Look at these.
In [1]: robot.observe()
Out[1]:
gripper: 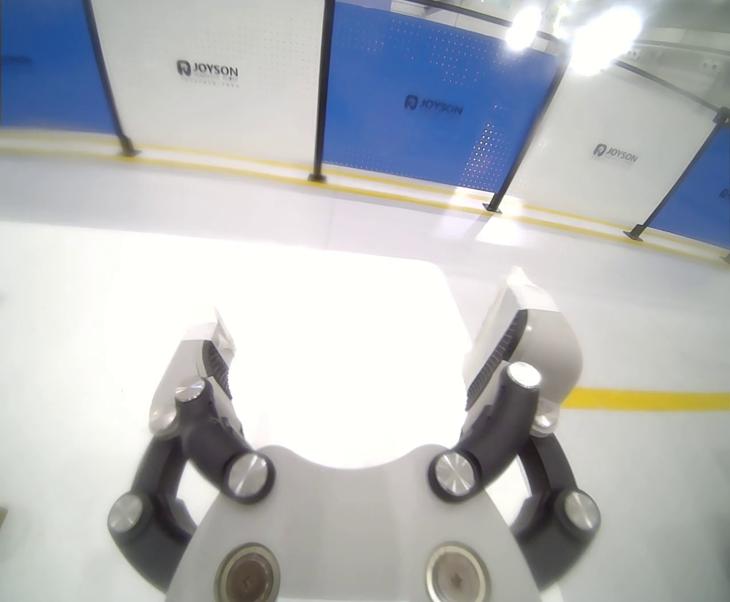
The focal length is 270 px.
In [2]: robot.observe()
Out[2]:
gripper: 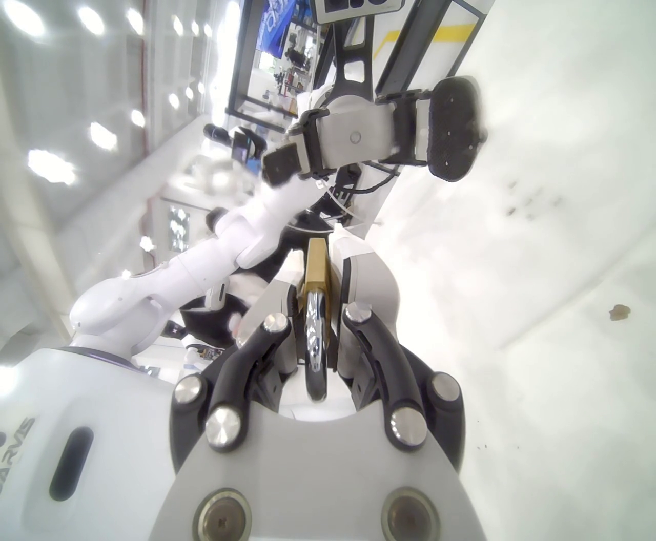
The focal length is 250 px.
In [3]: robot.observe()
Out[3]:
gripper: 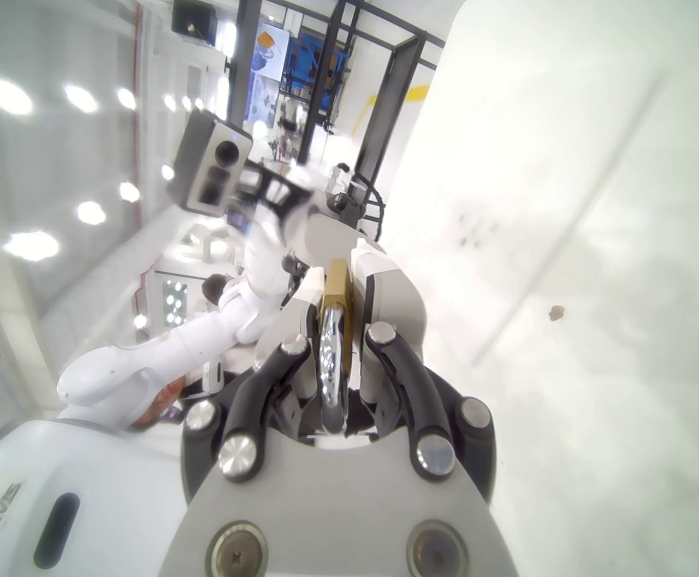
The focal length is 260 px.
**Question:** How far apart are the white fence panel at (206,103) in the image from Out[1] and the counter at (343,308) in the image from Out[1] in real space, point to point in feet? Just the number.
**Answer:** 6.9

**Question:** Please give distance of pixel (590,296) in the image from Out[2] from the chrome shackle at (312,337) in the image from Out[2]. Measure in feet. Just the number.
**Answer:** 0.8

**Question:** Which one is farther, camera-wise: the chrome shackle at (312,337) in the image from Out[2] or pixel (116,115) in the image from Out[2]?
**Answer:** pixel (116,115) in the image from Out[2]

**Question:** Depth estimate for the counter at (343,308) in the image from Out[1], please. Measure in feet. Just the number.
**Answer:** 1.2

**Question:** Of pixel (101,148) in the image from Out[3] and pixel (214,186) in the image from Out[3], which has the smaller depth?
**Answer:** pixel (214,186) in the image from Out[3]

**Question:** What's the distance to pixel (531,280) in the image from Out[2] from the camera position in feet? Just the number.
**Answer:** 0.8

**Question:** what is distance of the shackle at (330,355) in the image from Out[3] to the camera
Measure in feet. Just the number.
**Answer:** 0.3

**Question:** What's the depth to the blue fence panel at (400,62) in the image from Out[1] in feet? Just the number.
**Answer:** 5.2

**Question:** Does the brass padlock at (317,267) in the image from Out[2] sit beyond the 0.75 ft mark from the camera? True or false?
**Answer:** false

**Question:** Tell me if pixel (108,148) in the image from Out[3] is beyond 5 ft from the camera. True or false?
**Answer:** true

